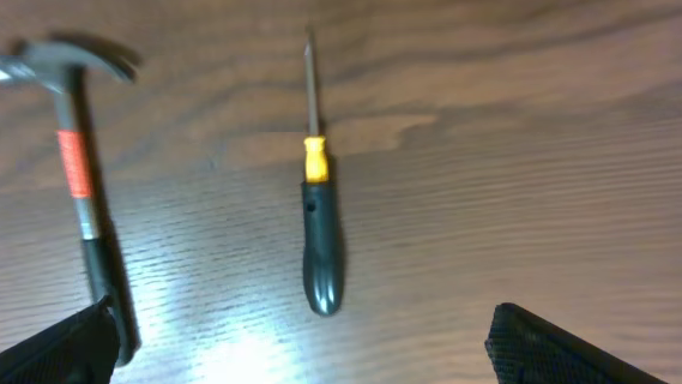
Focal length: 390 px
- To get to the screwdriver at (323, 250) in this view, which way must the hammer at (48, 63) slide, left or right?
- Right
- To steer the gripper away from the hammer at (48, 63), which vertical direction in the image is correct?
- Down
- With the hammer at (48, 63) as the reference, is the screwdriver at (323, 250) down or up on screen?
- Down
